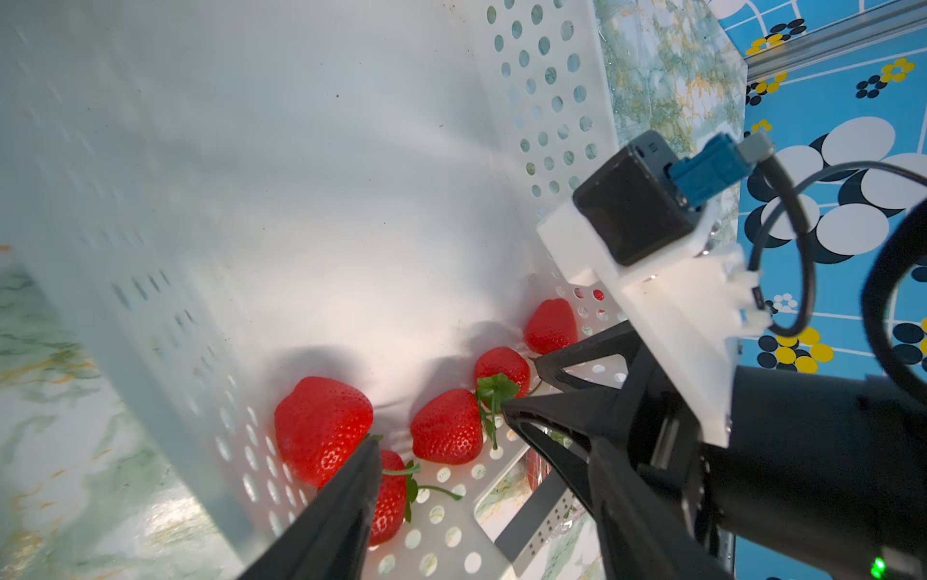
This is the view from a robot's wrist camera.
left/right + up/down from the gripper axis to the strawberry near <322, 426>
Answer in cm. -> 7.2 cm left, then 3.8 cm down
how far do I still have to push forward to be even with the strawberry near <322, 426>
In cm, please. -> 4.1 cm
